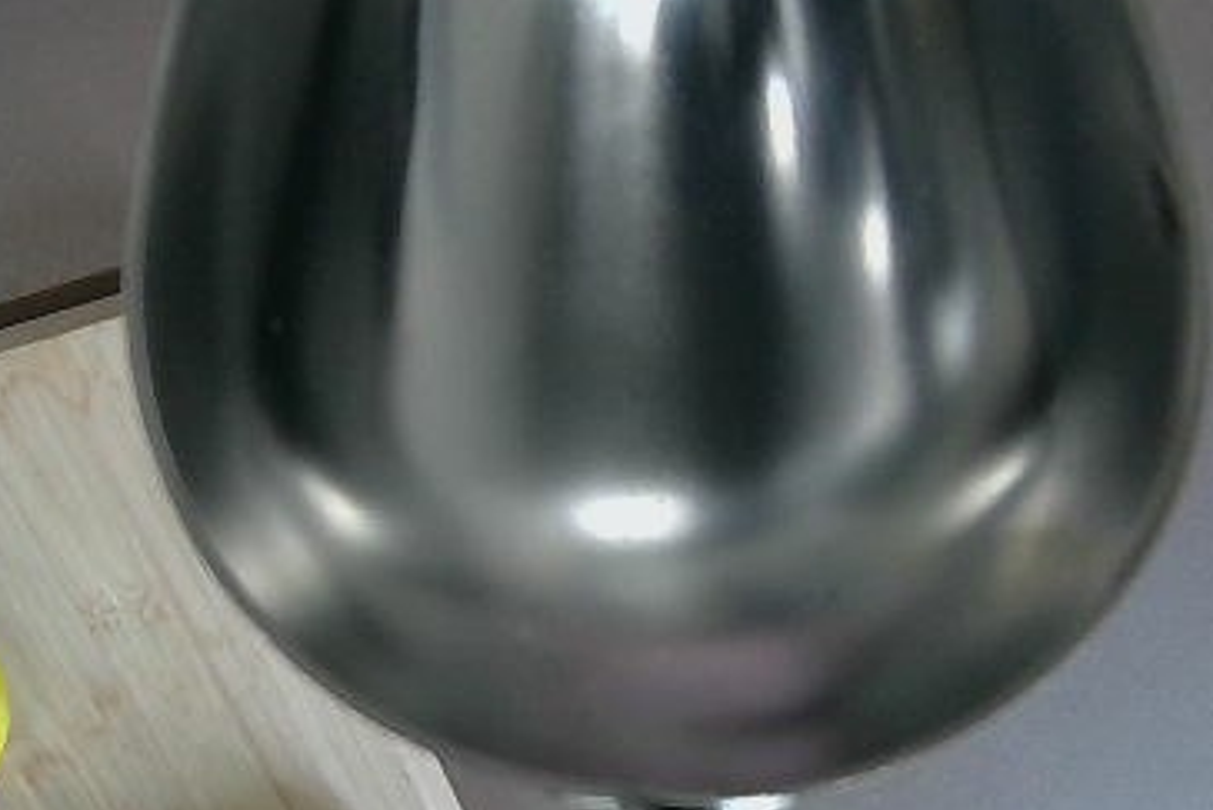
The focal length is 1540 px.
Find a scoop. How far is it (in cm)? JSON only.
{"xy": [664, 281], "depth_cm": 12.2}
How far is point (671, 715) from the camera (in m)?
0.117
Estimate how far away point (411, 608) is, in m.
0.120
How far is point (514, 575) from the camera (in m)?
0.118
